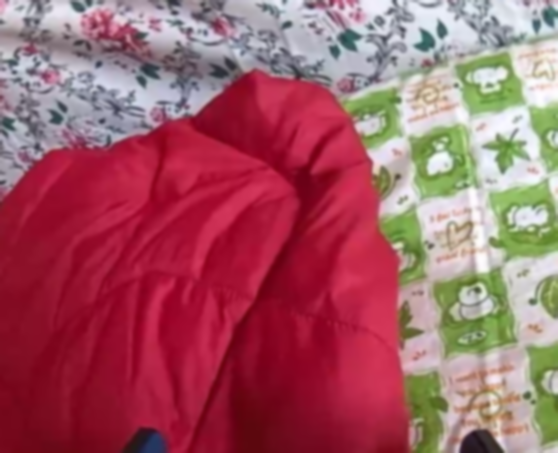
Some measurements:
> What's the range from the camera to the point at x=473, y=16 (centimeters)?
24.2 centimetres
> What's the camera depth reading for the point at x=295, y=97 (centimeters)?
23.4 centimetres
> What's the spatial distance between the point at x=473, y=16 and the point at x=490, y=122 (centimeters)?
8.6 centimetres
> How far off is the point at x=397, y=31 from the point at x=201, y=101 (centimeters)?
15.5 centimetres
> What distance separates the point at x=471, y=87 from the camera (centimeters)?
23.5 centimetres
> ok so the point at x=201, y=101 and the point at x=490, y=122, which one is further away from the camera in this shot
The point at x=201, y=101
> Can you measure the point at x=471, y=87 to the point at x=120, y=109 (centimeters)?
26.0 centimetres
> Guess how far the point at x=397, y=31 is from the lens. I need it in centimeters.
25.8 centimetres
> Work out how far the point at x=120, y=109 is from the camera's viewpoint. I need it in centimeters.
31.8 centimetres
